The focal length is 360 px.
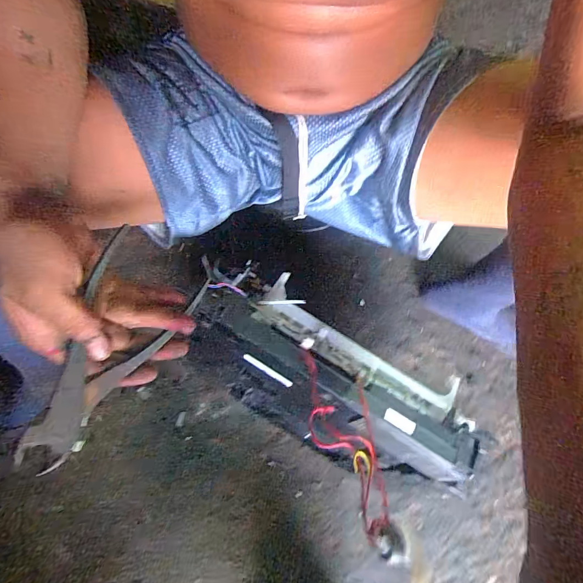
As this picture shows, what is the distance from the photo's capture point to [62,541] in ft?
2.04

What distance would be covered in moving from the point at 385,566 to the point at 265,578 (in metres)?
0.22

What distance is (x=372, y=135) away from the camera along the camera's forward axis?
15.49 inches

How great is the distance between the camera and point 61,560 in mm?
616

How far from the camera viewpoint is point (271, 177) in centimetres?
45.9

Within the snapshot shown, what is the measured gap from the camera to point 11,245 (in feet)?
0.73

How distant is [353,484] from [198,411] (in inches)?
12.50

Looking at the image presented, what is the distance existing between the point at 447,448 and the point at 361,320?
332 millimetres

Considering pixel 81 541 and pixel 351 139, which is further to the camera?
pixel 81 541

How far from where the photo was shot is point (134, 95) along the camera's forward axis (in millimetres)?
346

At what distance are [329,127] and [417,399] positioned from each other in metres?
0.34

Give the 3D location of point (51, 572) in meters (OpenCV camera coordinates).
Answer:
(-0.382, 0.445, 0.605)

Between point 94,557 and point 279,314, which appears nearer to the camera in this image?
point 279,314

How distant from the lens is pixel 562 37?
7.21 inches

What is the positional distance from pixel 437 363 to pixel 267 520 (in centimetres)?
43.5

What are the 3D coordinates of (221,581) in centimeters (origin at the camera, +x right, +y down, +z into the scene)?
(-12.3, 50.8, 66.8)

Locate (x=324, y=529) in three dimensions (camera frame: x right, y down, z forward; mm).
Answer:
(62, 432, 685)

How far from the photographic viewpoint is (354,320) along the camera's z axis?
70.8 cm

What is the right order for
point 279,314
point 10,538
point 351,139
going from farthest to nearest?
point 10,538, point 279,314, point 351,139

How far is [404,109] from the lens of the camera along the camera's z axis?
378 mm

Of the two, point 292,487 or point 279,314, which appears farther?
point 292,487

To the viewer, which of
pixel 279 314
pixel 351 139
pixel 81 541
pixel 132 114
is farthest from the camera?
pixel 81 541

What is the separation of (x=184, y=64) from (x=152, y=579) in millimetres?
806
